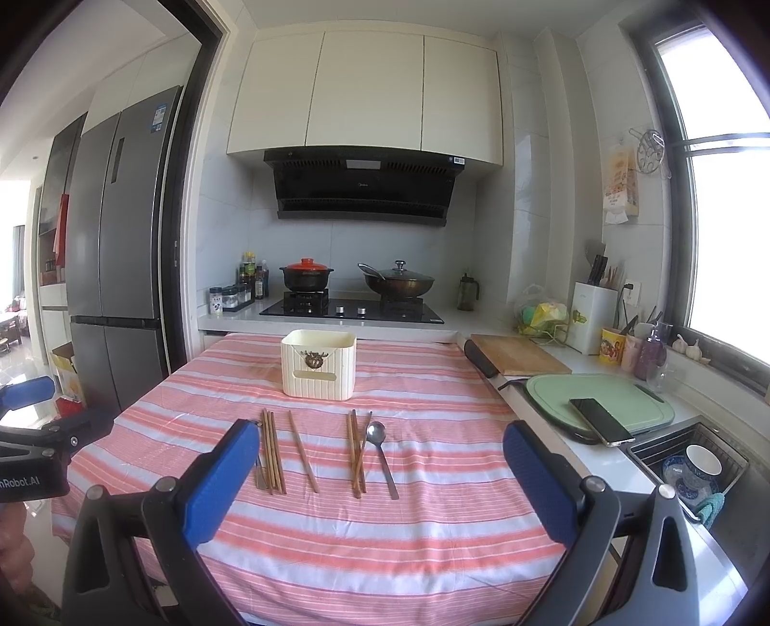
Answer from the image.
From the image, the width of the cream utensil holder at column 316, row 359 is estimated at 16 cm.
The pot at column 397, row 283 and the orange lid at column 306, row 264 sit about 42 cm from each other.
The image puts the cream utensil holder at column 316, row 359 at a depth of 61 cm.
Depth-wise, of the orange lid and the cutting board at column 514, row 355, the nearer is the cutting board.
